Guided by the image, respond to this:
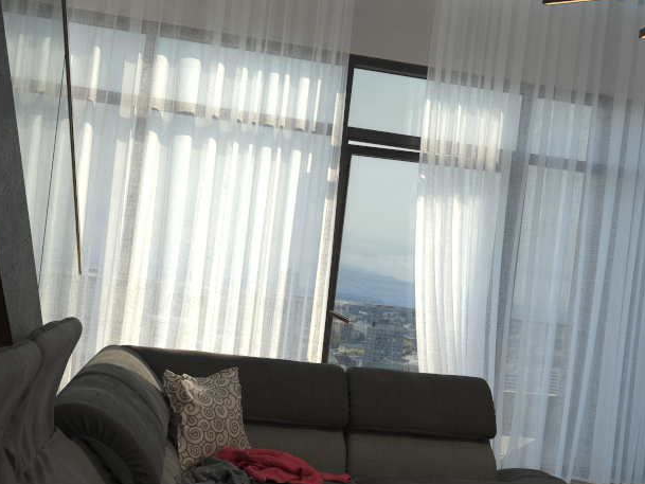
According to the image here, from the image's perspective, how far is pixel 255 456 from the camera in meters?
3.40

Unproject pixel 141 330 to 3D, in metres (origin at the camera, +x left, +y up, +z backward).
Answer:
(1.01, -0.50, -5.35)

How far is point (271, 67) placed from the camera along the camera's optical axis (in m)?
5.63

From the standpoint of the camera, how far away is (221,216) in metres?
5.44

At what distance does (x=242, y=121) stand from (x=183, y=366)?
203cm

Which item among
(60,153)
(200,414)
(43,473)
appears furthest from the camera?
(200,414)

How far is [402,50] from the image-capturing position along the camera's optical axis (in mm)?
5784

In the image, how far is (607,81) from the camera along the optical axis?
5931 millimetres

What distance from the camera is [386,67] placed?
5829 millimetres

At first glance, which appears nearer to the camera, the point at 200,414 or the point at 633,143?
the point at 200,414

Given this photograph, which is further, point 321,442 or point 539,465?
point 539,465

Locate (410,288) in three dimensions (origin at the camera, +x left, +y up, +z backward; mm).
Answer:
(-566, -300, -6013)

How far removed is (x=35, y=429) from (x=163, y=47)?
3.84m

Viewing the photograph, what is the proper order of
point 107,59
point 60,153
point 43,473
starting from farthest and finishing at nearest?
point 107,59 → point 60,153 → point 43,473

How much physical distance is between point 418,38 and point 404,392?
264 cm

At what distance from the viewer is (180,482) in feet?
9.88

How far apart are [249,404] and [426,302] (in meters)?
1.95

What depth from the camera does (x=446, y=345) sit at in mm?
5492

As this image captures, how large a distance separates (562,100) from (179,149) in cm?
234

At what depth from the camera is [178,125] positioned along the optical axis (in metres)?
5.55

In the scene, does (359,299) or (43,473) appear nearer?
(43,473)

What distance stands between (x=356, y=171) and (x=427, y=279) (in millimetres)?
951

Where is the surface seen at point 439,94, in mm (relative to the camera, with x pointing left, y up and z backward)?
(-696, 877, -5604)
